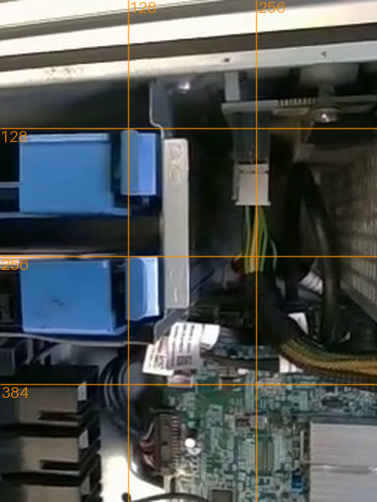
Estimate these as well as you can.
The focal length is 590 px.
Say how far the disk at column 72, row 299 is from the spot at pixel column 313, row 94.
It comes to 0.088 m.
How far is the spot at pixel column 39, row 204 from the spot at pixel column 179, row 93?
About 0.048 m apart.
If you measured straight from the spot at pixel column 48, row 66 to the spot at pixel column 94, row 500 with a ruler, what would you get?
Straight line: 0.188 m.
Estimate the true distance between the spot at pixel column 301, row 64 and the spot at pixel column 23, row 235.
It comes to 0.111 m.
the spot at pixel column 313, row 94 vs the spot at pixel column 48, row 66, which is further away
The spot at pixel column 313, row 94 sits farther back.
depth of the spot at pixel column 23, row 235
0.200 m from the camera.
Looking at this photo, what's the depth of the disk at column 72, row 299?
Roughly 0.160 m.
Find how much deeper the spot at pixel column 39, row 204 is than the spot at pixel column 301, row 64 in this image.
The spot at pixel column 39, row 204 sits 0.024 m further back.
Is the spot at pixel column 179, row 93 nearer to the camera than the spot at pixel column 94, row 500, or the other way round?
The spot at pixel column 179, row 93 is nearer the lens.
